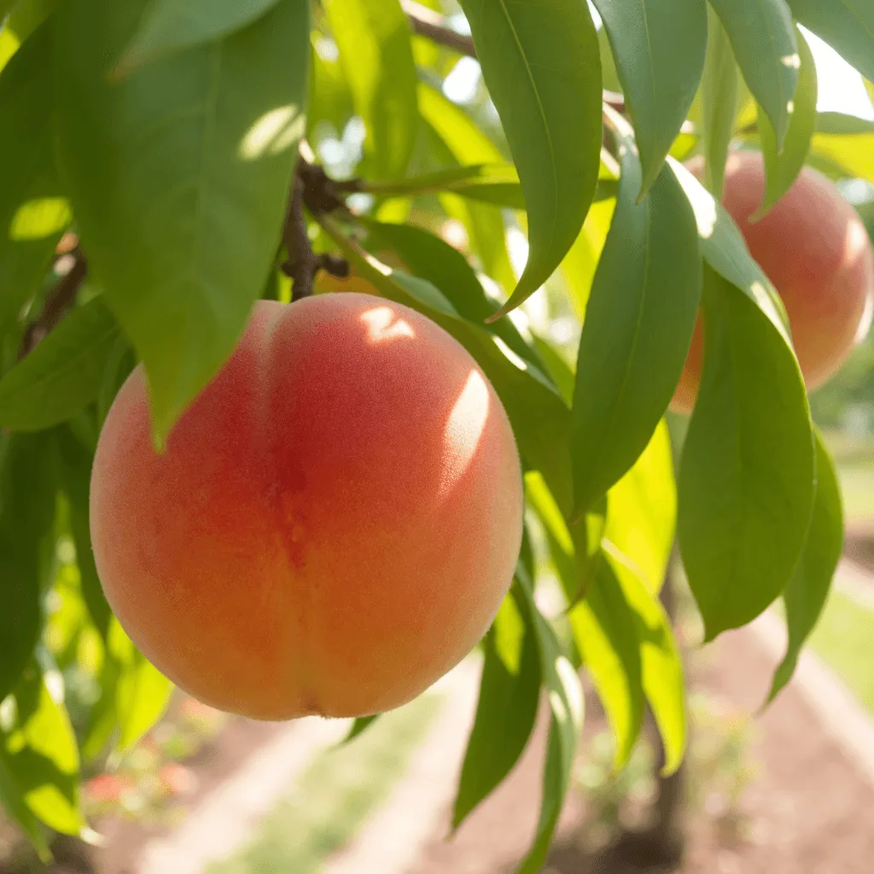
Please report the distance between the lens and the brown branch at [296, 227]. About 29.0 cm.
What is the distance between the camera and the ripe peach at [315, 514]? About 22.9 cm.
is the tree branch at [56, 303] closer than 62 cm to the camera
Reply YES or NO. YES.
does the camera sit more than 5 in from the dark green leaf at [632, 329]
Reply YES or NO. YES.
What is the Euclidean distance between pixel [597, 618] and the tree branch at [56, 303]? About 15.4 cm.
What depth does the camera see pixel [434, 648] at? About 24.1 cm.
